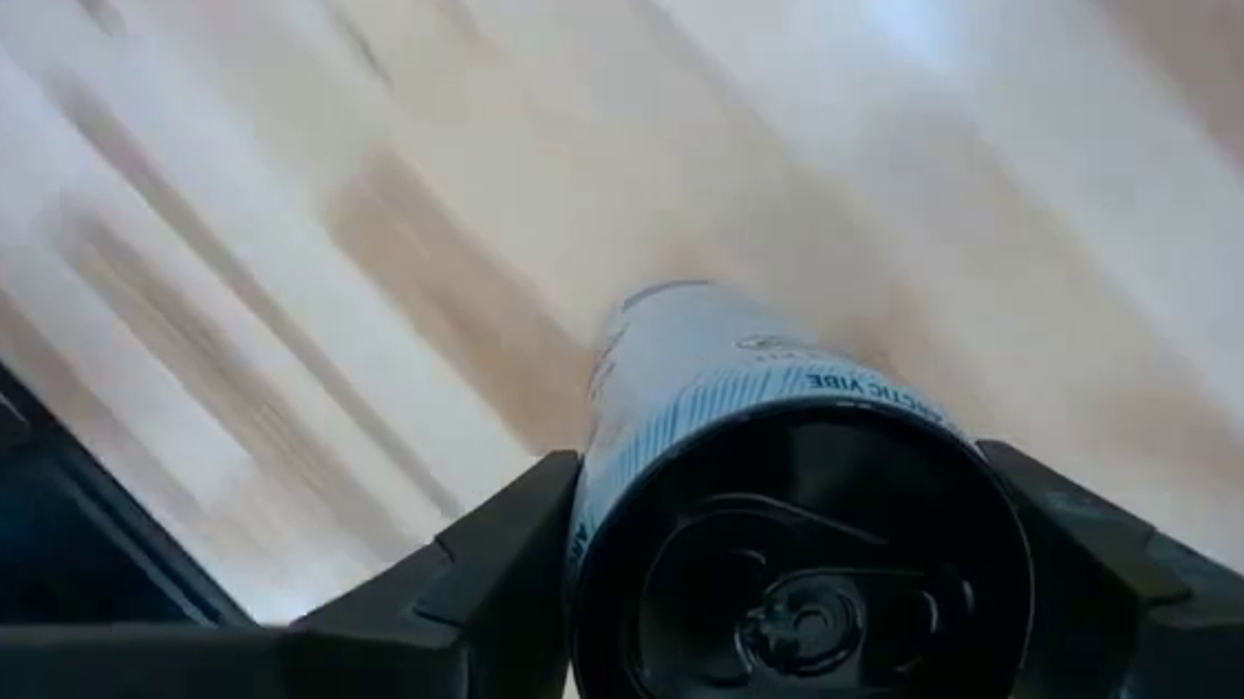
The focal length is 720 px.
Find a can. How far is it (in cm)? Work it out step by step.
Location: (797, 561)
Endpoints: (572, 518), (1015, 518)
Apparent size = 1015 - 572 = 443 px
True size ≈ 5.0 cm
Depth = focal length · true size / apparent size = 720 · 5.0 / 443 = 8.1 cm
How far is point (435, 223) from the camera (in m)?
0.239
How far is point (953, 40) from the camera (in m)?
0.207
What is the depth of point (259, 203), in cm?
24.6
